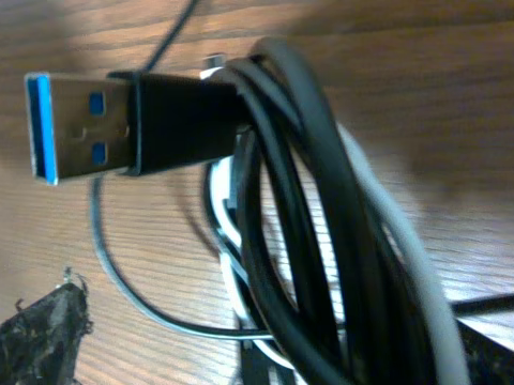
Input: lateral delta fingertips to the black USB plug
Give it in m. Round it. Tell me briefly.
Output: Maybe 0.02 metres left.
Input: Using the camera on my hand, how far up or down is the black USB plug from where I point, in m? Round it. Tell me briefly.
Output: Around 0.05 metres up, I think.
